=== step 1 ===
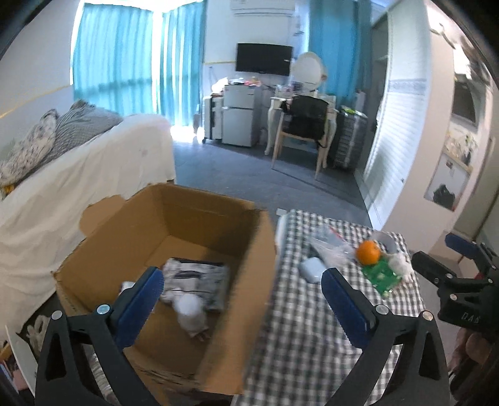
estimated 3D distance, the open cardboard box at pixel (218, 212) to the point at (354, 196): 1.69 metres
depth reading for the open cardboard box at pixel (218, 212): 0.36 metres
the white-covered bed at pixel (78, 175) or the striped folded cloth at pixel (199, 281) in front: the striped folded cloth
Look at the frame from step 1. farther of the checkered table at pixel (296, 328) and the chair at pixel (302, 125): the chair
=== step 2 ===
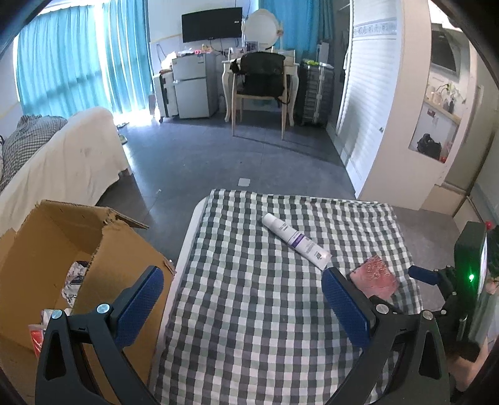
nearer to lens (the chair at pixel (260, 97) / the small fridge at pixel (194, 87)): the chair
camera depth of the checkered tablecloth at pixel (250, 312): 0.21 metres
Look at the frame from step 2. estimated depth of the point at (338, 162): 1.38 metres
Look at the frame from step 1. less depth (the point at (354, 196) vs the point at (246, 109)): the point at (354, 196)
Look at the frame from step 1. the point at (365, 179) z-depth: 1.62 metres
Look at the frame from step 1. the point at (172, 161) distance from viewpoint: 1.39 metres
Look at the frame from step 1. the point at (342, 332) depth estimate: 0.24 metres
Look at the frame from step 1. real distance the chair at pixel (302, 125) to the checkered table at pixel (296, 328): 1.62 metres
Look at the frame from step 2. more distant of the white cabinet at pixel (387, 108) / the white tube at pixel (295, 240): the white cabinet
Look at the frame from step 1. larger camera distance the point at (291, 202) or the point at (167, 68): the point at (167, 68)
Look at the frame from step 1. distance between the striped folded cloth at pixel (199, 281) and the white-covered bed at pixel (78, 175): 0.86 metres
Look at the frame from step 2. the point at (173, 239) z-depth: 0.92 metres
